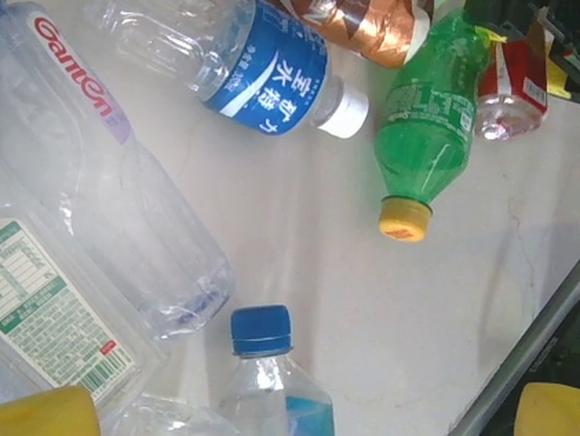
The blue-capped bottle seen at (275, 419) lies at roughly 0.263m from the camera.
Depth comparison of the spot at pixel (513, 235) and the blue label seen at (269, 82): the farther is the spot at pixel (513, 235).
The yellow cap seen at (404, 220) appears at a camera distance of 0.332m.
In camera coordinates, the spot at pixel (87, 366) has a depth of 0.202m.
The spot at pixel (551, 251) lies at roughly 0.468m from the camera.
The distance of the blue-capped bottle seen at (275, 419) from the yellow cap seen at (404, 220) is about 0.141m.
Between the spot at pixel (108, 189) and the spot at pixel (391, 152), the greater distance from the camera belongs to the spot at pixel (391, 152).
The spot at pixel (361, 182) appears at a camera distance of 0.364m.
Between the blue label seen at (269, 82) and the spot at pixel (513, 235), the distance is 0.274m.
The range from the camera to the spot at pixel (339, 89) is 0.303m.
